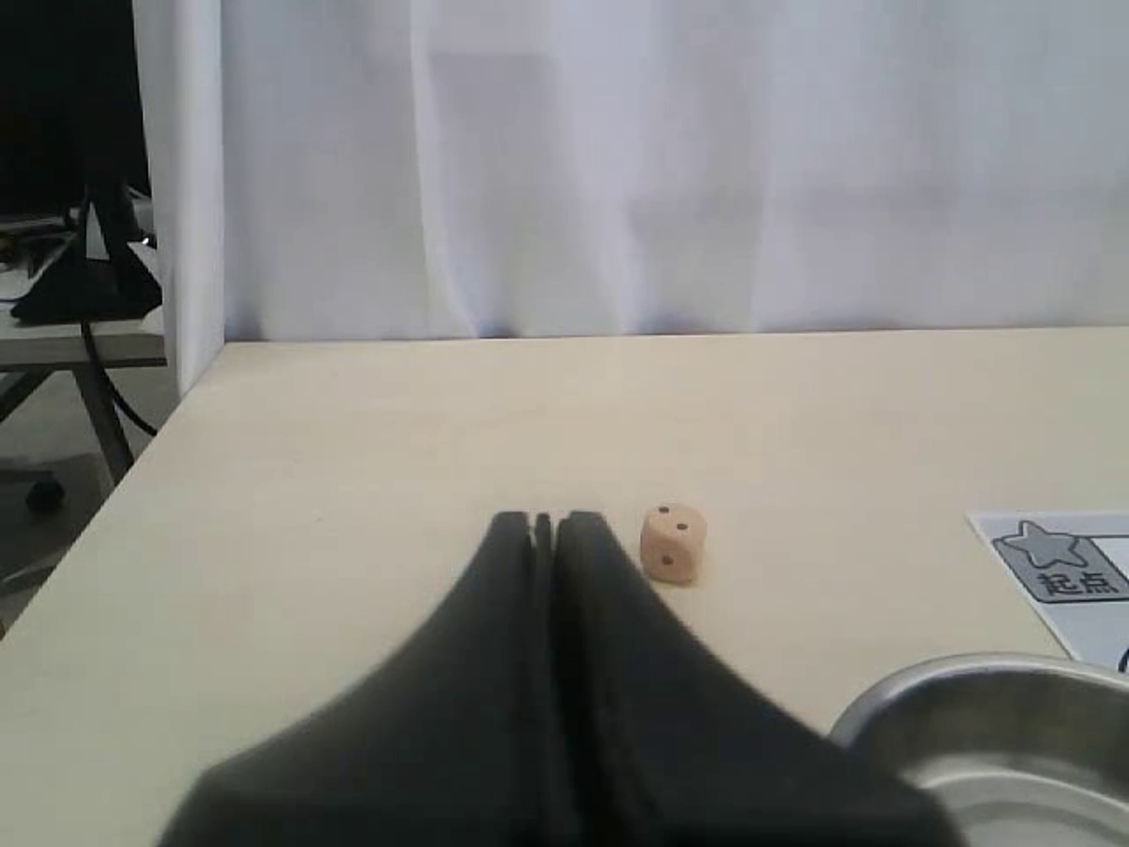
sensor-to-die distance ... 42.3 centimeters
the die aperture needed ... 3.0 centimeters
